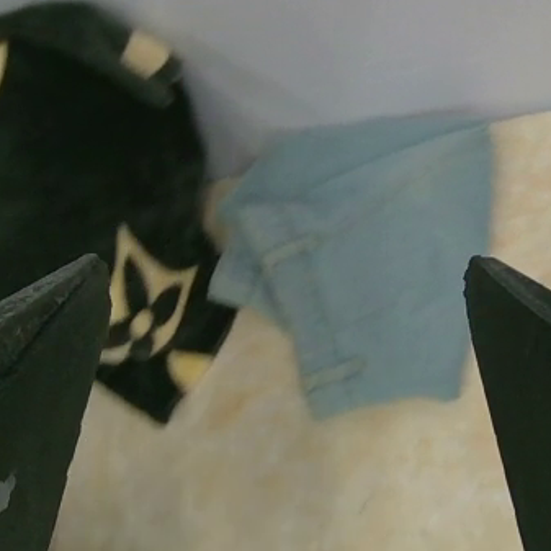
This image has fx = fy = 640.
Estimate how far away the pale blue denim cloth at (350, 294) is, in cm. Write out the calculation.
Real size: about 27.8 cm
Opposite edges: (350, 125), (350, 409)
Size in the image = 409 - 125 = 284 px
Distance from the camera = focal length * real size / size in the image = 640 * 27.8 / 284 = 62.6 cm
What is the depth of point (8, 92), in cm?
48.8
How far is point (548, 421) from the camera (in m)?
0.10
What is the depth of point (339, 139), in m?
0.66
